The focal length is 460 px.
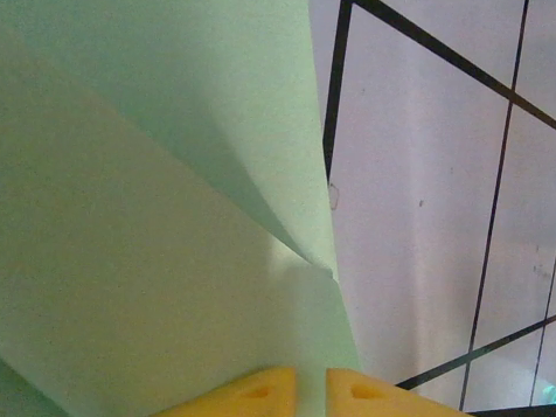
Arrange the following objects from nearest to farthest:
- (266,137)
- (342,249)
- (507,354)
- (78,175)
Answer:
(78,175) < (266,137) < (342,249) < (507,354)

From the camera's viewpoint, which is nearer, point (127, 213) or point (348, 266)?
point (127, 213)

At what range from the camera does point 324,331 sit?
107 mm

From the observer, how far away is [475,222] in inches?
6.31

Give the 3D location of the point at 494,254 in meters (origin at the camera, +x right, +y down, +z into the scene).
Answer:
(0.085, 0.018, 0.177)

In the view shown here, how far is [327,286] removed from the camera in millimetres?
106

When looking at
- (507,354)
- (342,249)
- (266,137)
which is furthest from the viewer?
(507,354)

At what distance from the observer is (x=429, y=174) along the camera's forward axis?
13.2cm

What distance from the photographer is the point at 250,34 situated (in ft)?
0.270

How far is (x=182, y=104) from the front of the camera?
75mm

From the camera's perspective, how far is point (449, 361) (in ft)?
0.526

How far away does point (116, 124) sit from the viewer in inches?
2.68

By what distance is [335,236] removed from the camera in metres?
0.106

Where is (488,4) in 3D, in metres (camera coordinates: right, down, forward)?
(0.067, -0.065, 0.145)

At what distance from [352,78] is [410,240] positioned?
51 mm

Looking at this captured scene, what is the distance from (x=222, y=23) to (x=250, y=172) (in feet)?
0.085

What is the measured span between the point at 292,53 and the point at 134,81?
0.033 meters

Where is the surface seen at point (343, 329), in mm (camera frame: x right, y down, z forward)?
(16, 30, 113)

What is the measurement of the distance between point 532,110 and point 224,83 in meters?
0.155

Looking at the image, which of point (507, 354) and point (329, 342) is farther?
point (507, 354)

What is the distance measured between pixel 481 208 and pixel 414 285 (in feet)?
0.157

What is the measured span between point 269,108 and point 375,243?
4.9cm

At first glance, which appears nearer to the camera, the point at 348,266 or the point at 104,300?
the point at 104,300
